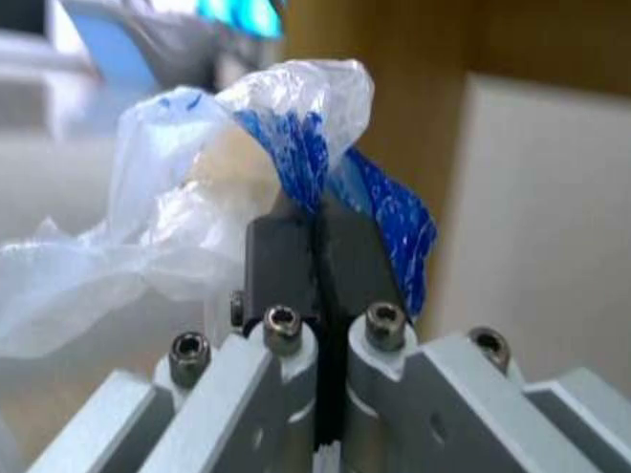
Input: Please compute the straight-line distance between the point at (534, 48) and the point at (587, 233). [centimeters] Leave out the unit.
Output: 33.1
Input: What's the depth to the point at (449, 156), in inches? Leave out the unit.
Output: 23.4
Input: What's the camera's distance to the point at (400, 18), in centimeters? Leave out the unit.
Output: 45.9
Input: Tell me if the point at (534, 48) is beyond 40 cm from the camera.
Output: Yes.
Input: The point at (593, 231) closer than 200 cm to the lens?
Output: Yes.
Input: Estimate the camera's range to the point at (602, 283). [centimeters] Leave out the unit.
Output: 82.5
